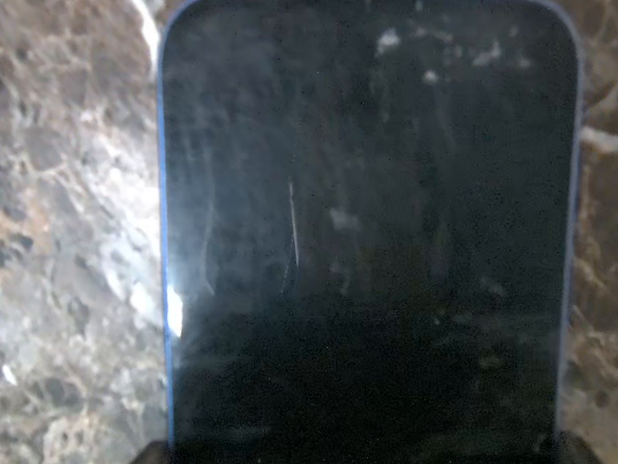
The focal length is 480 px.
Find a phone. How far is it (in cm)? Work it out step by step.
Pixel: (371, 122)
Edges: (165, 306), (565, 306)
Size in pixels = 565 − 165 = 400 px
True size ≈ 7.4 cm
Distance from the camera = focal length × true size ÷ size in pixels = 480 × 7.4 ÷ 400 = 8.9 cm
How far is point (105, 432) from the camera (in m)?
0.098
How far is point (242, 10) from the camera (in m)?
0.081
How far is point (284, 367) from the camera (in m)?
0.090
